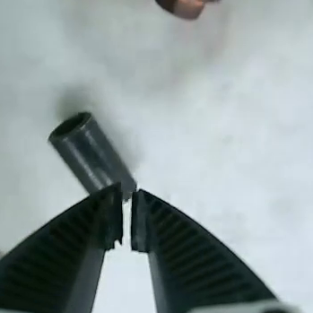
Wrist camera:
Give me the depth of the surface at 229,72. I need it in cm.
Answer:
It's about 14.1 centimeters away.
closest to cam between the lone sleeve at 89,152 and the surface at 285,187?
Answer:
Should be the lone sleeve at 89,152.
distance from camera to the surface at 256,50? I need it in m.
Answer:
Depth: 0.136 meters.
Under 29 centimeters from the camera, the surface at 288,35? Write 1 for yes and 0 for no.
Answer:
1
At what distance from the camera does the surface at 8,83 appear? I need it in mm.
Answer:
Looks like 148 millimeters.
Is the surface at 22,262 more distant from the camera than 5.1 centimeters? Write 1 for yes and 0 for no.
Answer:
1
